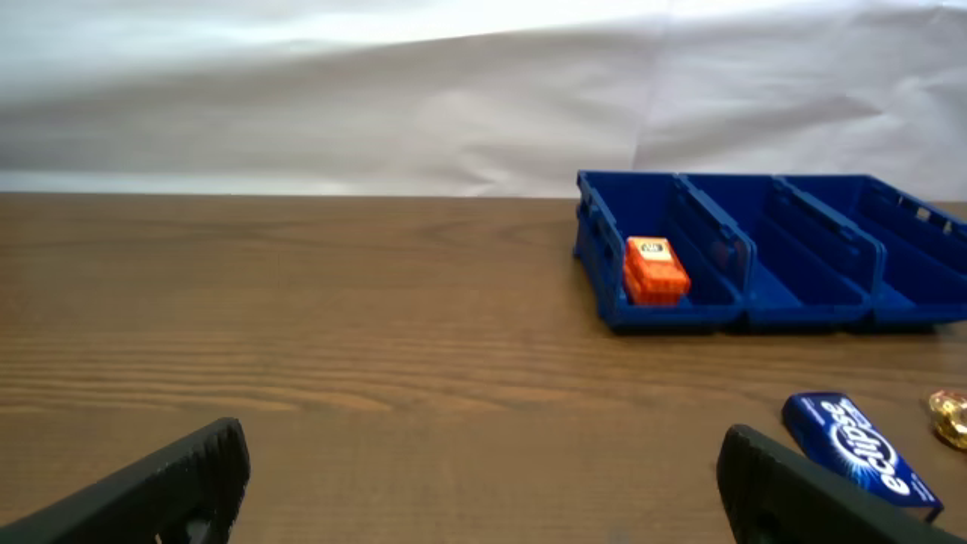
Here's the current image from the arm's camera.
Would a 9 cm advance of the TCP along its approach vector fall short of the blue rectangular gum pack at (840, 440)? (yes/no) Yes
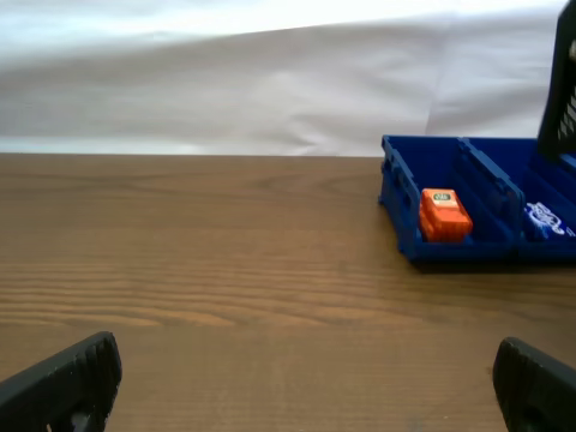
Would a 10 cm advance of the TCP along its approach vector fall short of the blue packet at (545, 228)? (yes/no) Yes
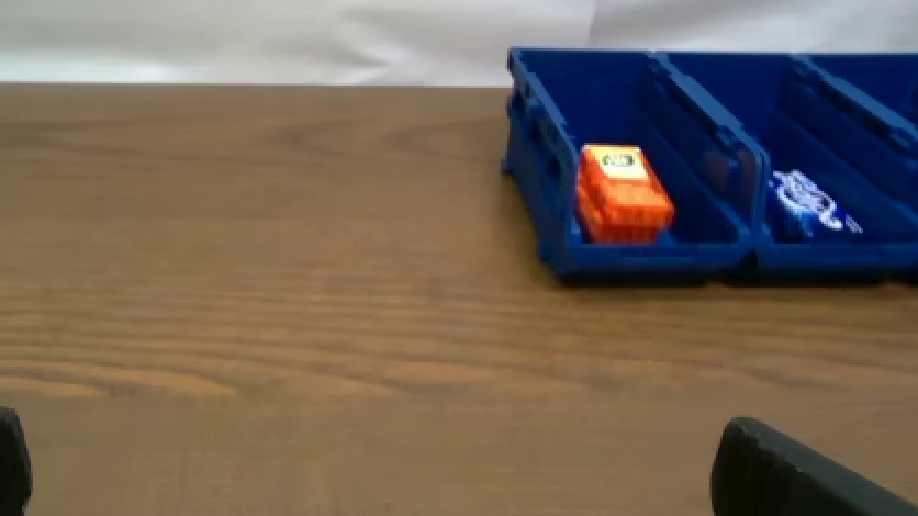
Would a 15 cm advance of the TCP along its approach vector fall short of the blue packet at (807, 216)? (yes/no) Yes
